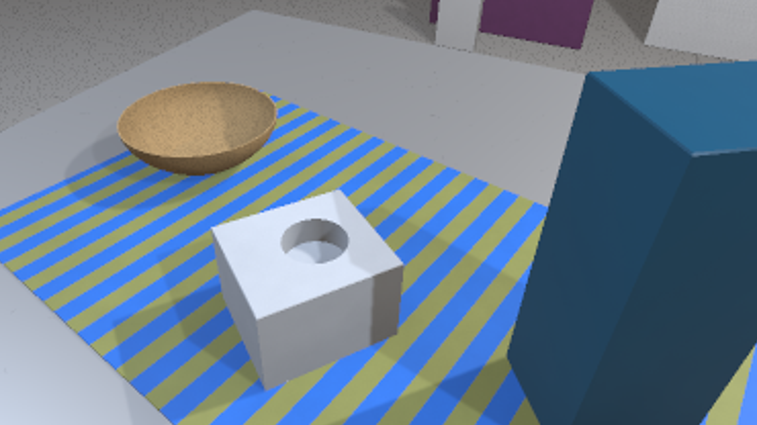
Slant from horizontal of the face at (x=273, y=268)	0 deg
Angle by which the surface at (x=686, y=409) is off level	90 deg
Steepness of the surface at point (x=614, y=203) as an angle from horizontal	90 deg
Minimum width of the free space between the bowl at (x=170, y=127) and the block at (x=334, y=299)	11 centimetres
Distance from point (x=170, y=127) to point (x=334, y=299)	31 centimetres
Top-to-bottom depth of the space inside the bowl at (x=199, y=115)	4 centimetres
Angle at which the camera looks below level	39 deg
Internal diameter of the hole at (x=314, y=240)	4 centimetres
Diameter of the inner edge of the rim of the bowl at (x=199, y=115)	14 centimetres
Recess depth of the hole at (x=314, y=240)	2 centimetres
